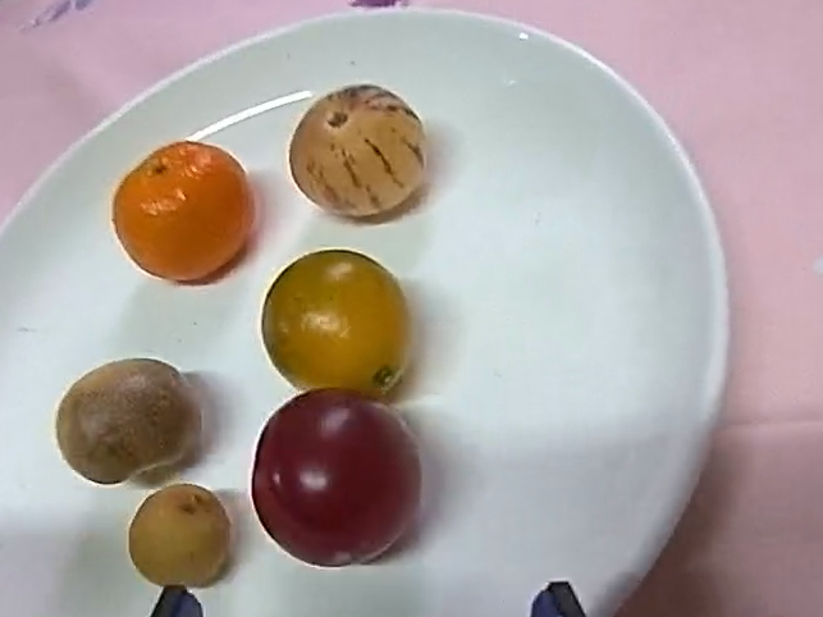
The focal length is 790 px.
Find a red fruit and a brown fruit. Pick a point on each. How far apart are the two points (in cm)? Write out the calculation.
Red fruit: pixel (334, 461), depth ≈ 16.7 cm
Brown fruit: pixel (356, 149), depth ≈ 21.8 cm
Difference in the image plane ≈ 8.5 cm
Depth difference = 21.8 − 16.7 = 5.1 cm
Distance = √(difference in the image plane² + depth difference²) = √(8.5² + 5.1²) = 9.9 cm
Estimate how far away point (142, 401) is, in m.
0.210
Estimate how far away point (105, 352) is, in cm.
26.1
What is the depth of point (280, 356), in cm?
20.2
